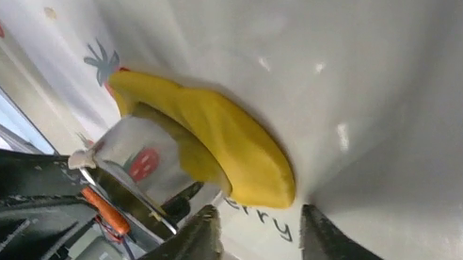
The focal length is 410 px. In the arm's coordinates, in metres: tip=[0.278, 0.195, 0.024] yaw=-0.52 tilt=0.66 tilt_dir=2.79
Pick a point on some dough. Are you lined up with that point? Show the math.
Dough: at (231, 142)
Going straight down, the gripper lands at: (268, 200)
Error right in the picture ≈ -0.015 m
Error up in the picture ≈ 0.025 m
Picture right, in the arm's axes = (cos(yaw), sin(yaw)) = (cos(-0.52), sin(-0.52)) = (0.868, -0.497)
Picture up, in the arm's axes = (-sin(yaw), cos(yaw)) = (0.497, 0.868)
Move = error right × picture right + error up × picture up = -0.015 × (0.868, -0.497) + 0.025 × (0.497, 0.868) = (-0.001, 0.029) m
New position = tip + move = (0.278, 0.195) + (-0.001, 0.029) = (0.277, 0.224) m
Distance to move = √((-0.001)² + 0.029²) = 0.029 m
Lined up (within 0.02 m)? 0.029 ≥ 0.02, so no
